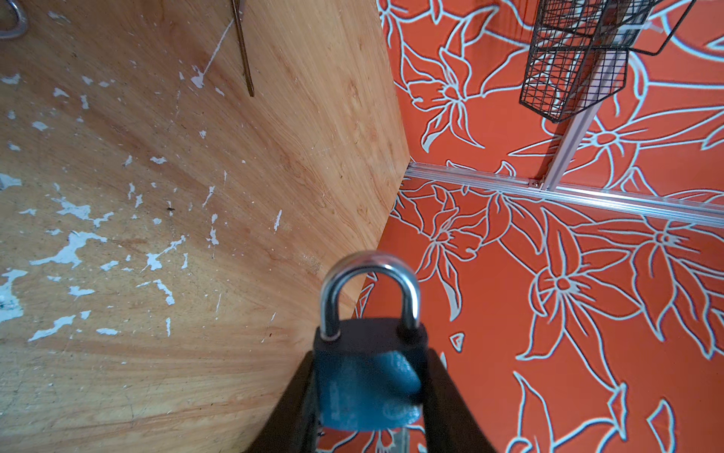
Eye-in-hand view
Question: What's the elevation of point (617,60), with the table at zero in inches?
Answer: 15.3 in

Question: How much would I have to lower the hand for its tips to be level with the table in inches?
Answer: 9.1 in

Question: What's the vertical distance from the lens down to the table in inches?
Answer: 10.2 in

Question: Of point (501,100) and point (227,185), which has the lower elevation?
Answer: point (227,185)

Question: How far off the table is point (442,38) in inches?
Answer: 4.3 in

